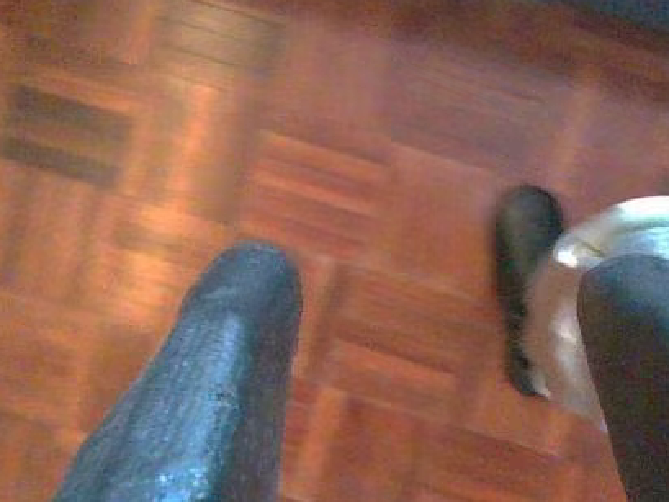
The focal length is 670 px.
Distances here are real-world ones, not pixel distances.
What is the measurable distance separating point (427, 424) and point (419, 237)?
0.193 m

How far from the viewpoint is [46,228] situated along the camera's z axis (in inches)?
27.17

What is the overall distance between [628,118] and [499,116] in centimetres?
12.8

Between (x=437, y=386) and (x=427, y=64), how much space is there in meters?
0.324

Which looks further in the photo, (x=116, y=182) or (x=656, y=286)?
(x=116, y=182)

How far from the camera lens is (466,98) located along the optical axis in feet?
2.078

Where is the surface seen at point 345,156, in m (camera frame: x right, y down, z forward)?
(0.012, -0.094, 0.651)

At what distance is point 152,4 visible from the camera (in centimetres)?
66.1

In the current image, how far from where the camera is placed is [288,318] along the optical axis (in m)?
0.092

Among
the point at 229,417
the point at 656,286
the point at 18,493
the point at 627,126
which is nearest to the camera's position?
the point at 229,417

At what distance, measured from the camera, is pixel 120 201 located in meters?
0.679

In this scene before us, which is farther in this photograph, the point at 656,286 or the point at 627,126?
the point at 627,126

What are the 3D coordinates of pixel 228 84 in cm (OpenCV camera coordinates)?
(-10.4, -16.5, 65.9)

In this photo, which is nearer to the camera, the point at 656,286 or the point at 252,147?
the point at 656,286

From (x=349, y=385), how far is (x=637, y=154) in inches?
14.61

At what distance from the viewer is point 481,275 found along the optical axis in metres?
0.647

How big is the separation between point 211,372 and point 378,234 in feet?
1.939

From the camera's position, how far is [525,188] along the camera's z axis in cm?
62.9

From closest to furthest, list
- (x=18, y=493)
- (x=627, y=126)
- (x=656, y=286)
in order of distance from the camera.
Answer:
(x=656, y=286), (x=627, y=126), (x=18, y=493)

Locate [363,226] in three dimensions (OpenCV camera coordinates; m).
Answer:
(0.030, -0.024, 0.655)

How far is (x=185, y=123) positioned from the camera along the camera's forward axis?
66.5 centimetres

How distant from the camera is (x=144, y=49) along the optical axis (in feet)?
2.183

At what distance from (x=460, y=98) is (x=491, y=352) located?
0.840 feet
